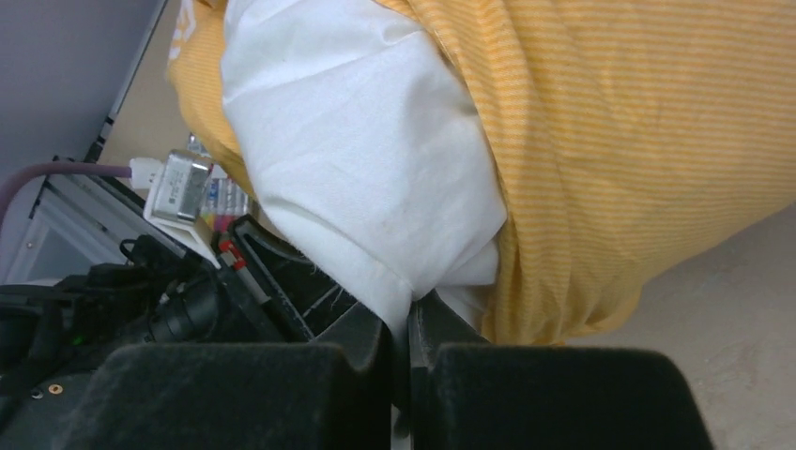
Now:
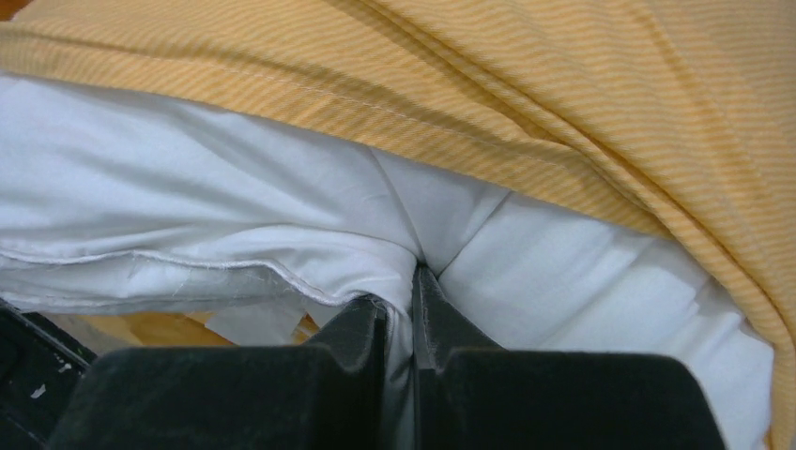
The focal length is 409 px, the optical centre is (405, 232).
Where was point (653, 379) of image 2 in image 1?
on the gripper
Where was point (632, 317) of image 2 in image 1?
out of view
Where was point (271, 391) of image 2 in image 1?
on the gripper
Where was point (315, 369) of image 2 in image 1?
on the gripper
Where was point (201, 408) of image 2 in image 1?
on the gripper
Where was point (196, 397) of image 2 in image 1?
on the gripper
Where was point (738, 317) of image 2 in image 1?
out of view
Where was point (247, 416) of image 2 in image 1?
on the gripper
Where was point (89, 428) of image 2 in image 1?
on the gripper
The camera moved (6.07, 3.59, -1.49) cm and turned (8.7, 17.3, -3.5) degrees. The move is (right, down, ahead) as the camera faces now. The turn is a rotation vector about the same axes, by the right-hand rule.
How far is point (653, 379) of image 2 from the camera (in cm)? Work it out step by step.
In image 1: it moves with the camera, so can't triangulate
Estimated depth ≈ 3.3 cm
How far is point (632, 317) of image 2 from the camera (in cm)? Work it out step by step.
In image 1: out of view, so can't triangulate
Estimated depth ≈ 11.7 cm
